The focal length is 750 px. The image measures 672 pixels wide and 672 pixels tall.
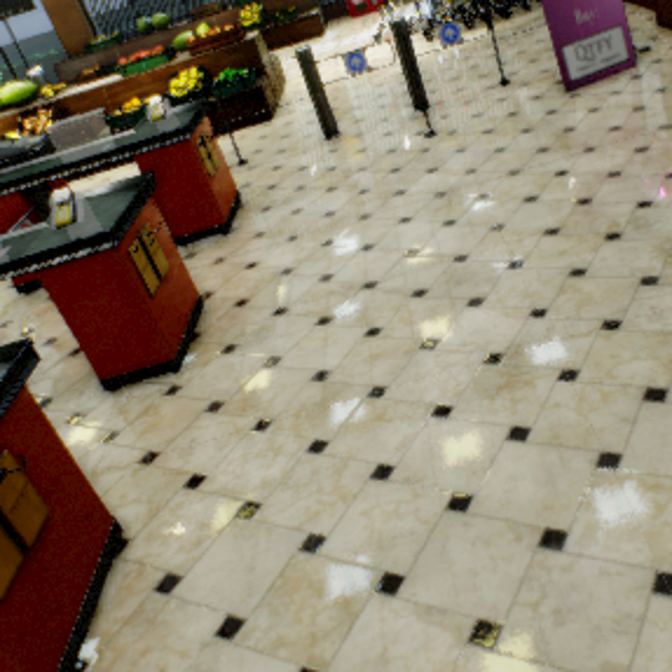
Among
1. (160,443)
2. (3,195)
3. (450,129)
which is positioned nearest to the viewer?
(160,443)

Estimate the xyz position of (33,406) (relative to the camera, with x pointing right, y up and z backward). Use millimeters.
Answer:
(-1193, -276, -3217)

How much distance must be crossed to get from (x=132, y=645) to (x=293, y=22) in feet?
48.7

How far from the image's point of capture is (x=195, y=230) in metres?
6.71

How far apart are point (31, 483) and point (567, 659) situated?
6.68 ft

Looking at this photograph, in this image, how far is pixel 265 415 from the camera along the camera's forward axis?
4.08 meters

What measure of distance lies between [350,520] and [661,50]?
6.59 metres

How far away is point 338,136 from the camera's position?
8429mm

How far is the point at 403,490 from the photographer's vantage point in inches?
127

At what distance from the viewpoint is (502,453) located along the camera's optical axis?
125 inches

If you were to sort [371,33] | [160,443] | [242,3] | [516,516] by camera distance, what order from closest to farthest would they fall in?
[516,516] → [160,443] → [371,33] → [242,3]

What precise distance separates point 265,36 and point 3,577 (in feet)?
48.9

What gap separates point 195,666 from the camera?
2.84 metres

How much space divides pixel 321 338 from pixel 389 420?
1.06 m

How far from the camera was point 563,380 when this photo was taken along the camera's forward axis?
11.3ft

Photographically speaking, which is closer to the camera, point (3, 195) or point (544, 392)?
point (544, 392)

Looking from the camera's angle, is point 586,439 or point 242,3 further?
point 242,3

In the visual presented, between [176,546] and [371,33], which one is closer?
[176,546]

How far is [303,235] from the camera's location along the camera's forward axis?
20.2 feet

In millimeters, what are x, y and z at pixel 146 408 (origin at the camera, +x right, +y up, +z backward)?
(-1076, -416, -4583)

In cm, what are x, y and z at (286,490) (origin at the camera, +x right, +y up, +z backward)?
(-20, -70, -349)

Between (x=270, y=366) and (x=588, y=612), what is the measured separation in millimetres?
2523

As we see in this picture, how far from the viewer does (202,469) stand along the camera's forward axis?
386 centimetres
